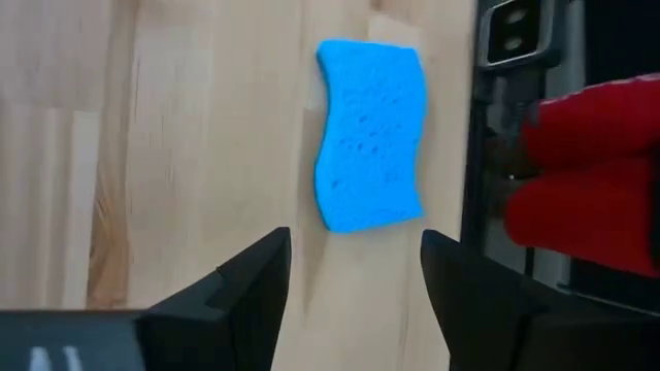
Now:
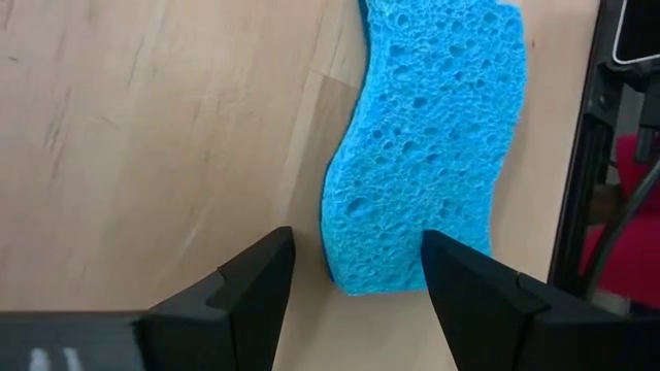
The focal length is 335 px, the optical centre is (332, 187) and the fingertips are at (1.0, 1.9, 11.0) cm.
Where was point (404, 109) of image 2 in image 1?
[355, 124]
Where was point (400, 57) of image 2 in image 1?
[349, 93]
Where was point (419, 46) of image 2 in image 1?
[358, 85]
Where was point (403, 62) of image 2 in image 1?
[351, 96]
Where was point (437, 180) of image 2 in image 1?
[381, 162]
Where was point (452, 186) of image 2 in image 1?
[390, 163]
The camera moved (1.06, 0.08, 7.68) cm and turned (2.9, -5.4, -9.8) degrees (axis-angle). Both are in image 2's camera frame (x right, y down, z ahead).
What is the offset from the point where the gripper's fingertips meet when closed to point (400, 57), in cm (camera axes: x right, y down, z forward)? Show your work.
Same point in image 1: (349, 93)
Lens distortion: small
Corrected for the turn = (349, 93) rotated by (-2.9, 5.4, 9.8) degrees = (395, 117)
Parallax in y = 117 − 57 = 60 px
Pixels from centre = 117 − 187 = -70 px
Depth = (focal length × move down − pixels from centre × move ahead) ÷ parallax = (335 × 0.08 − (-70) × 7.68) ÷ 60 = (26.8 − (-537.6)) ÷ 60 = 564.4 ÷ 60 = 9.4 cm
Right of the camera = (x − centre x) × depth ÷ focal length = (400 − 332) × 9.4 ÷ 335 = 1.9 cm
Down from the camera = (y − centre y) × depth ÷ focal length = (57 − 187) × 9.4 ÷ 335 = -3.6 cm
Offset = (right, down, depth) − fingertips = (1.9, -3.6, 9.4) − (1.0, 1.9, 11.0) = (0.9, -5.5, -1.6) cm
Between the fingers? no
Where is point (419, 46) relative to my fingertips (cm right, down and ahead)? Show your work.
Same point in image 1: (358, 85)
Lens distortion: small
Corrected for the turn = (358, 85) rotated by (-2.9, 5.4, 9.8) degrees = (405, 110)
Parallax in y = 110 − 46 = 64 px
Pixels from centre = 110 − 187 = -77 px
Depth = (focal length × move down − pixels from centre × move ahead) ÷ parallax = (335 × 0.08 − (-77) × 7.68) ÷ 64 = (26.8 − (-591.36)) ÷ 64 = 618.16 ÷ 64 = 9.7 cm
Right of the camera = (x − centre x) × depth ÷ focal length = (419 − 332) × 9.7 ÷ 335 = 2.5 cm
Down from the camera = (y − centre y) × depth ÷ focal length = (46 − 187) × 9.7 ÷ 335 = -4.1 cm
Offset = (right, down, depth) − fingertips = (2.5, -4.1, 9.7) − (1.0, 1.9, 11.0) = (1.5, -6.0, -1.3) cm
Between the fingers? no
